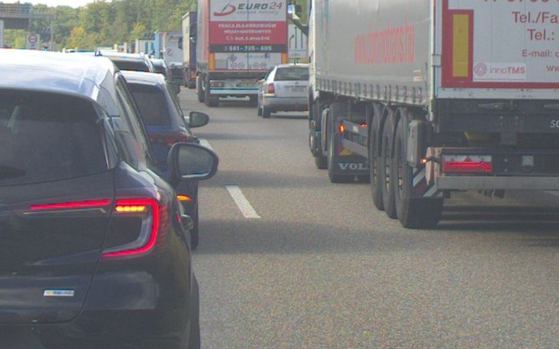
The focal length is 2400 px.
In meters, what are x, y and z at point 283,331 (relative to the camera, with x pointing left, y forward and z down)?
(-0.02, 13.75, 0.89)

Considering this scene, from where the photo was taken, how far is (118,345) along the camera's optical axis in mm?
7470

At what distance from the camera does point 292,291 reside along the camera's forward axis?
1597 cm

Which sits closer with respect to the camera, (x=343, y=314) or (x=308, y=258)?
(x=343, y=314)

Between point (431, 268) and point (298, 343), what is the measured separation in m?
5.23

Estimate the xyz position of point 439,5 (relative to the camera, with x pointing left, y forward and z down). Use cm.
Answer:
(-131, 1981, -139)

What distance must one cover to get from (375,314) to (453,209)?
699 cm

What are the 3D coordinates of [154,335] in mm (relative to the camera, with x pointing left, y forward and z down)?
(384, 7361, 489)

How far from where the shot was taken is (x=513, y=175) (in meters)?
18.9

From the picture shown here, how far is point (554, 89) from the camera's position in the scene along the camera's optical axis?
18.8 meters

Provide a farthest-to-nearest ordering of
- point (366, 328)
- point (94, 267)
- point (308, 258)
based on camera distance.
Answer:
point (308, 258), point (366, 328), point (94, 267)

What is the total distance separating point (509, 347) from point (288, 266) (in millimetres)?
4919

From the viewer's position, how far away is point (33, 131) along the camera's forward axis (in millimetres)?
7446

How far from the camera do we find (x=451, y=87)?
18.8 meters

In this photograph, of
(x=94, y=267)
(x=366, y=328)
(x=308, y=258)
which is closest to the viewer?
(x=94, y=267)

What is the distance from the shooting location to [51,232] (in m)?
7.24

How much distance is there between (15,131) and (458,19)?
1148cm

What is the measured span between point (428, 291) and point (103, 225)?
8.96m

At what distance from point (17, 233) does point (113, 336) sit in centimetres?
43

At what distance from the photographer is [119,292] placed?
24.0ft

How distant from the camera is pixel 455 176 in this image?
20.1 m

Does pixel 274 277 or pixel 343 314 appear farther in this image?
pixel 274 277

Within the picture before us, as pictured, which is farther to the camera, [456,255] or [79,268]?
[456,255]
